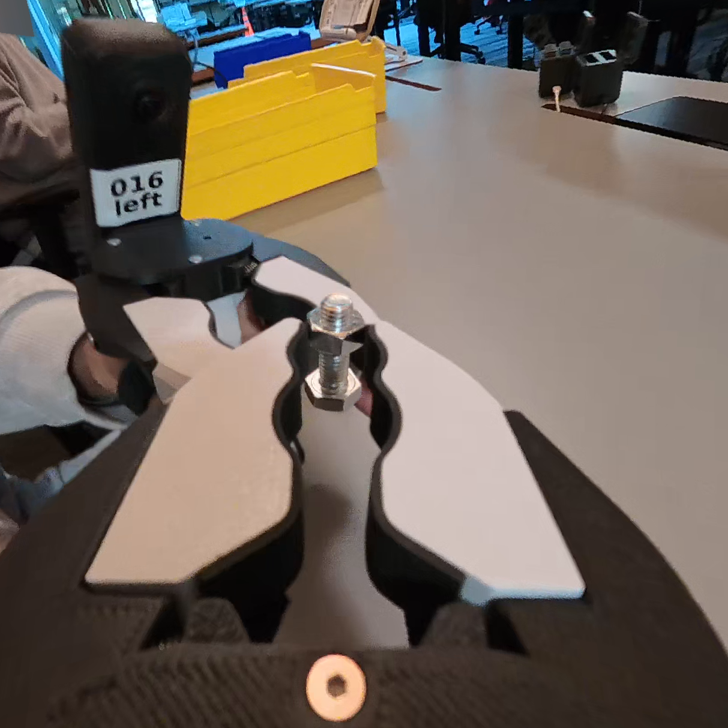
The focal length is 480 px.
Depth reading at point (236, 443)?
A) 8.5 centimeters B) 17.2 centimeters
A

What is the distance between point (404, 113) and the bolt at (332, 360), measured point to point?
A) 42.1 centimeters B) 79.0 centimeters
B

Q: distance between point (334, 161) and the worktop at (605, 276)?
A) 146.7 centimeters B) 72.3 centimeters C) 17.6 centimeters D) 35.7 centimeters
D

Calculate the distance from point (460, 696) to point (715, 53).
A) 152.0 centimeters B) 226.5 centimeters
B

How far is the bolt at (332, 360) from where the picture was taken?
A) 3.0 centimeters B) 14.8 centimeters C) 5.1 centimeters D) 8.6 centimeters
B

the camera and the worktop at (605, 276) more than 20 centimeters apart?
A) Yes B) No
A

